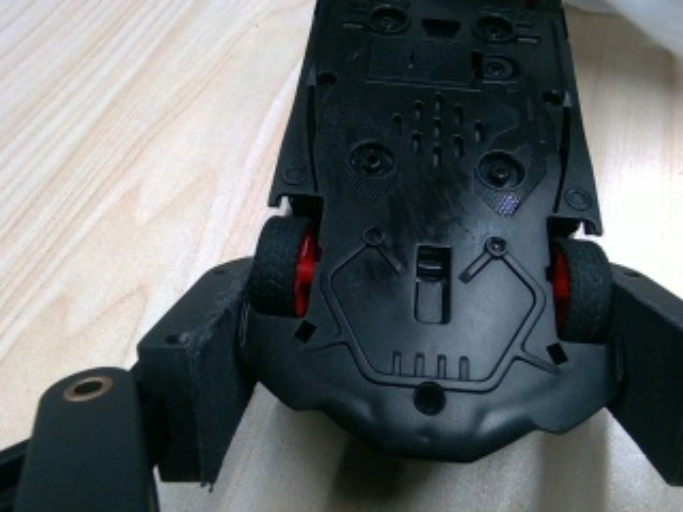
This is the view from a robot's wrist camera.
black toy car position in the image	column 432, row 203
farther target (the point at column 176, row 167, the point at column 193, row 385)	the point at column 176, row 167
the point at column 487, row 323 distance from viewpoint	0.07 meters
